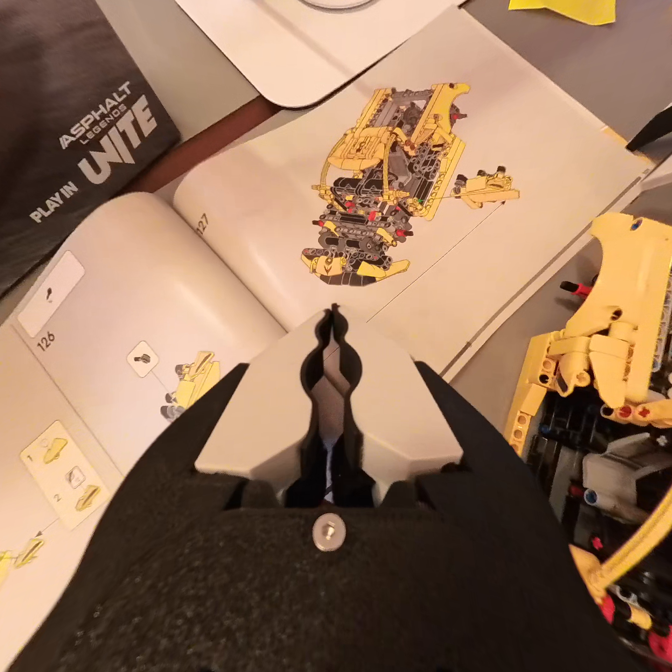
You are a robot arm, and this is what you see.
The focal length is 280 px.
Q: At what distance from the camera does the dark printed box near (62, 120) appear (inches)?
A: 5.6 in
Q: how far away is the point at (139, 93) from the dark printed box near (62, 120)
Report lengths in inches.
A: 1.7 in
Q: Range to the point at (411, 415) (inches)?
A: 3.0 in
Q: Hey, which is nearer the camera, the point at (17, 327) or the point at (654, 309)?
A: the point at (654, 309)
